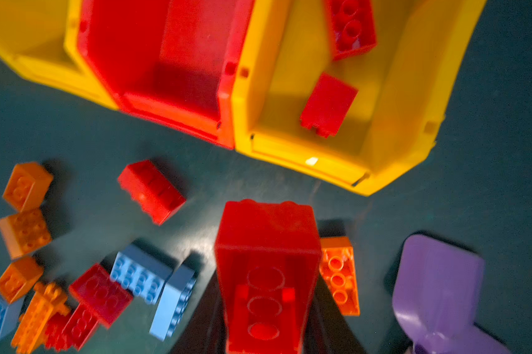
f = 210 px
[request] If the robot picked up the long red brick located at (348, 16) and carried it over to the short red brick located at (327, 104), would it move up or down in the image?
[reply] down
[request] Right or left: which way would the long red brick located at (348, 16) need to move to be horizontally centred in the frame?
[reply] left
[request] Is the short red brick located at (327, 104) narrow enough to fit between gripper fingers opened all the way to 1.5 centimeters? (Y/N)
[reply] N
